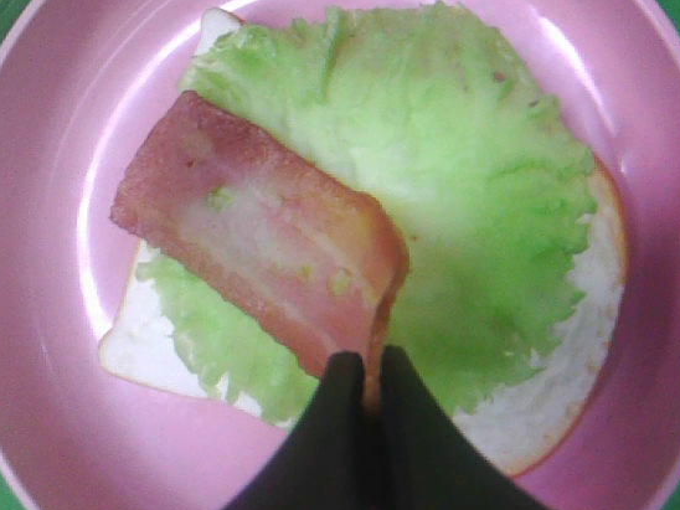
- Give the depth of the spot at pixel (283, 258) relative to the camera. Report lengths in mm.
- 145 millimeters
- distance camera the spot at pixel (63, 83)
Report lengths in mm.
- 188 millimeters
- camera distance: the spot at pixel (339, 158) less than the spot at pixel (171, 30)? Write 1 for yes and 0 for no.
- 1
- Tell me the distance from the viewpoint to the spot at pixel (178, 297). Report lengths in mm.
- 172 millimeters
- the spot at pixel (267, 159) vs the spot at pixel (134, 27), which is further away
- the spot at pixel (134, 27)
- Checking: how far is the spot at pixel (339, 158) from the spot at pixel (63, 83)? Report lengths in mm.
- 90 millimeters
